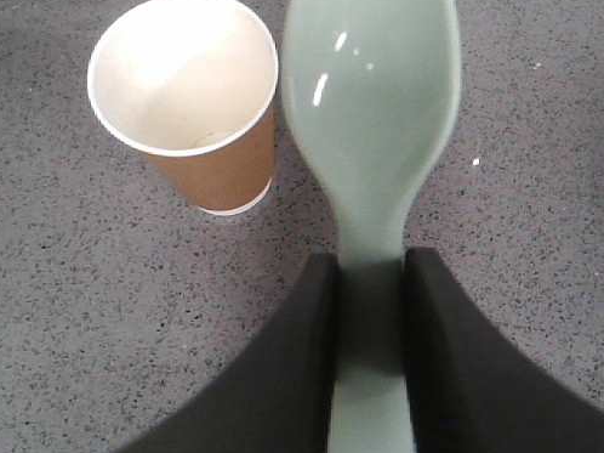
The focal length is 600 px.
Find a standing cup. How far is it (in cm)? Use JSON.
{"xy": [187, 95], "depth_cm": 34.6}
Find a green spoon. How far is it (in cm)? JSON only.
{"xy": [372, 106], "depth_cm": 14.4}
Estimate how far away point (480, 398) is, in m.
0.070
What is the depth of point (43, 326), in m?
0.345
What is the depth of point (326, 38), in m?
0.141
